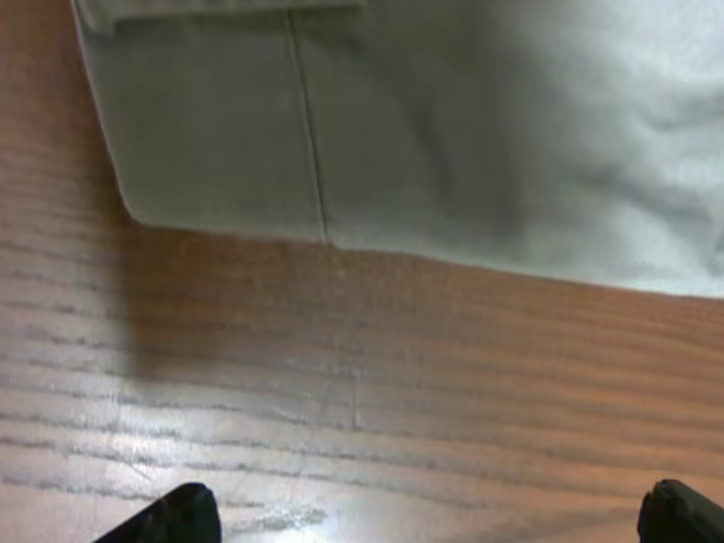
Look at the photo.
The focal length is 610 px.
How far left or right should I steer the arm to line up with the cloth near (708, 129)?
Something like 0.081 m to the right.
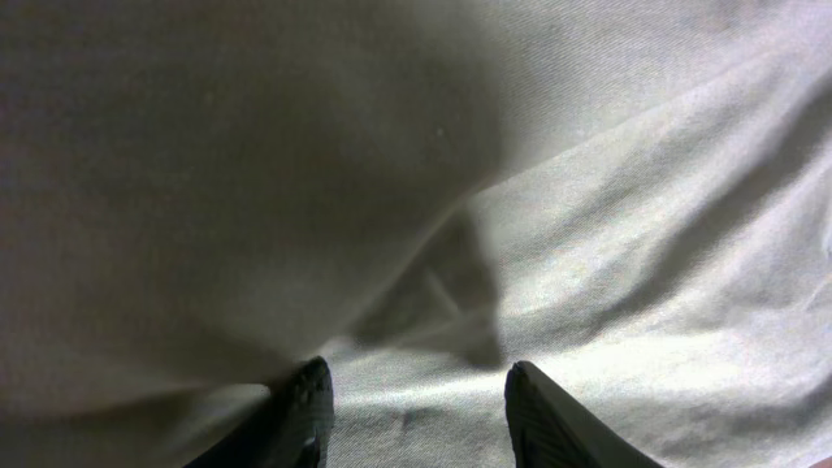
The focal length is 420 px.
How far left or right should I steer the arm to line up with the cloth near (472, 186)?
Something like 0.013 m to the right.
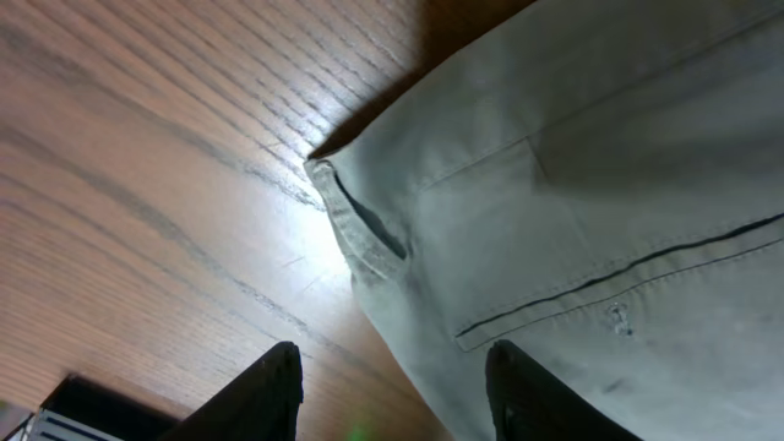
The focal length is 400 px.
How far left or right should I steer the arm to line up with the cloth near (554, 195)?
Something like 0.060 m to the right.
